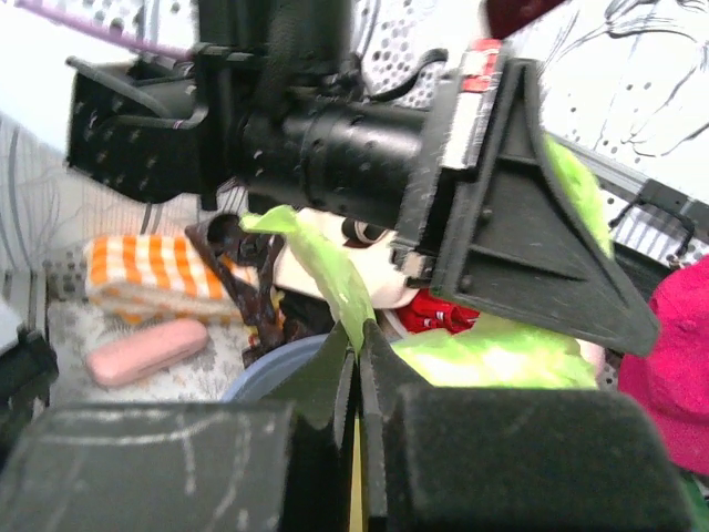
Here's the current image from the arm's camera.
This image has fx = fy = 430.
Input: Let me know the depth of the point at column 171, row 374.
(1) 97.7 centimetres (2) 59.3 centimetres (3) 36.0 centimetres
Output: 2
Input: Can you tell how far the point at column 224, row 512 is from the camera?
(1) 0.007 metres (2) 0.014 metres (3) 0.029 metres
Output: 3
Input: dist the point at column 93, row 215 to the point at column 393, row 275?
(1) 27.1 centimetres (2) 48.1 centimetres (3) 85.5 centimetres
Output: 2
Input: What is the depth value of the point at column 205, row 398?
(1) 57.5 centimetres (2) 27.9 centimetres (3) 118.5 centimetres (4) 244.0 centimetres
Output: 1
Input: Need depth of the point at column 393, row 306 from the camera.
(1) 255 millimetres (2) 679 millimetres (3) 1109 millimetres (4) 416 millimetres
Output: 2
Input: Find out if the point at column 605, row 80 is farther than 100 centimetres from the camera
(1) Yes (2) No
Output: 2
